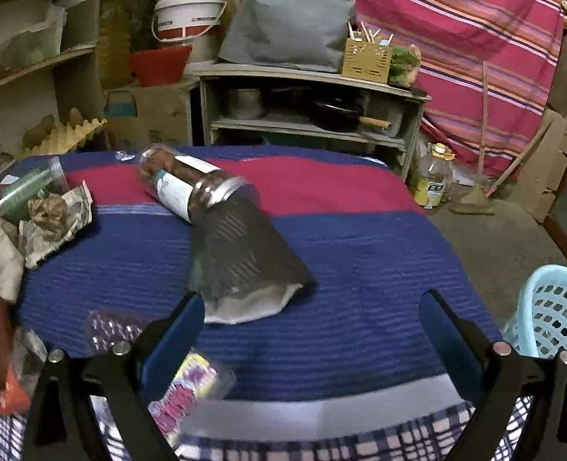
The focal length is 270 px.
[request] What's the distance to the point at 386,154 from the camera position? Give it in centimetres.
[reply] The camera is 99.3 centimetres from the point at 386,154.
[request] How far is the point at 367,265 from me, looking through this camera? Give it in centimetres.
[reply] It's about 21.7 centimetres away.
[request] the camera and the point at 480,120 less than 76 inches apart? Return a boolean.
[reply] true
